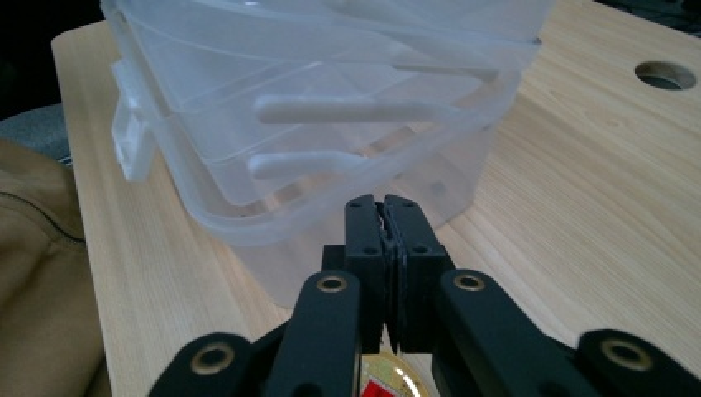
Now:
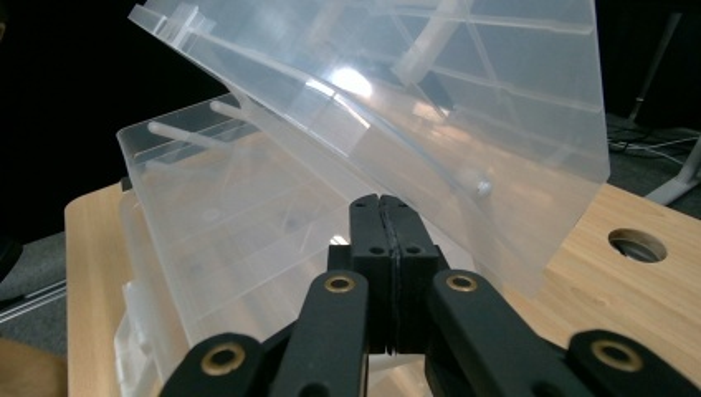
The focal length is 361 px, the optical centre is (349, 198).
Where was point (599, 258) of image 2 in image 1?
[620, 87]
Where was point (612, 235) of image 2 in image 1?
[640, 69]
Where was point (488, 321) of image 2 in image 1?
on the gripper
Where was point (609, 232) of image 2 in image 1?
[636, 64]
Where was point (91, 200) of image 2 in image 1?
[78, 36]
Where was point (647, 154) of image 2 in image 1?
hidden
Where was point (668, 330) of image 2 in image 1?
[680, 146]
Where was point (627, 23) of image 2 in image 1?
out of view
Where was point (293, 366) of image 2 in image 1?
on the gripper
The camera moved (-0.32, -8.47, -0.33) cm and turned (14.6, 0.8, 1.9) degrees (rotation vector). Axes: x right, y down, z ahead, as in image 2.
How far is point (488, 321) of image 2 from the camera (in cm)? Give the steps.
In image 1: it moves with the camera, so can't triangulate
Depth by eye ~ 5.9 cm
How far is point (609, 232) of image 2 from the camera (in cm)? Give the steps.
In image 1: (636, 64)
Lens distortion: small
With the camera's turn undone = (636, 64) rotated by (-14.6, -0.8, -1.9) degrees = (608, 154)
Parallax in y = 154 - 232 = -78 px
Pixels from centre = 154 - 198 = -44 px
Depth = (focal length * move down - pixels from centre * move ahead) / parallax = (361 * (-8.47) - (-44) * (-0.33)) / (-78) = (-3057.67 - 14.52) / (-78) = -3072.19 / (-78) = 39.4 cm
